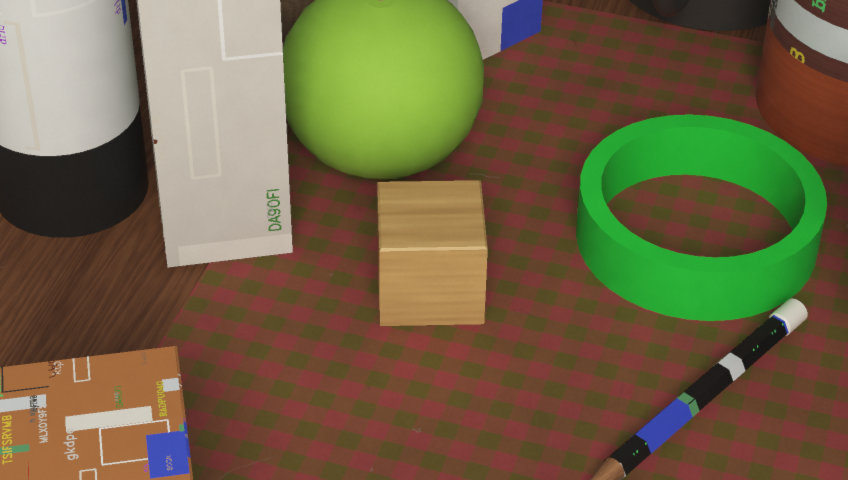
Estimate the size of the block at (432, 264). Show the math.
Real size ≈ 5.2 cm
Opposite edges: (431, 181), (433, 324)
Apparent size = √((433 − 431)² + (324 − 181)²) = 143 px
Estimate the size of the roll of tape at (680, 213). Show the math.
Real size ≈ 8.9 cm
Opposite edges: (579, 193), (819, 241)
Apparent size = √((819 − 579)² + (241 − 193)²) = 245 px
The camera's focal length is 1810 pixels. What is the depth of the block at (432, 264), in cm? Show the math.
Distance from the camera = focal length × real size ÷ apparent size = 1810 × 5.2 ÷ 143 = 65.8 cm
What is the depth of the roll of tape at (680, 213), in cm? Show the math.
Distance from the camera = focal length × real size ÷ apparent size = 1810 × 8.9 ÷ 245 = 65.8 cm
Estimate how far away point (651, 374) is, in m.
0.638
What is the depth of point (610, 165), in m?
0.694
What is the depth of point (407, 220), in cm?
64.1
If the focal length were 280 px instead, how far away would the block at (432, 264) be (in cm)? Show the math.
Distance from the camera = focal length × real size ÷ apparent size = 280 × 5.2 ÷ 143 = 10.2 cm
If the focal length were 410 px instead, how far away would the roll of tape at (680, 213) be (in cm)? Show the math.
Distance from the camera = focal length × real size ÷ apparent size = 410 × 8.9 ÷ 245 = 14.9 cm
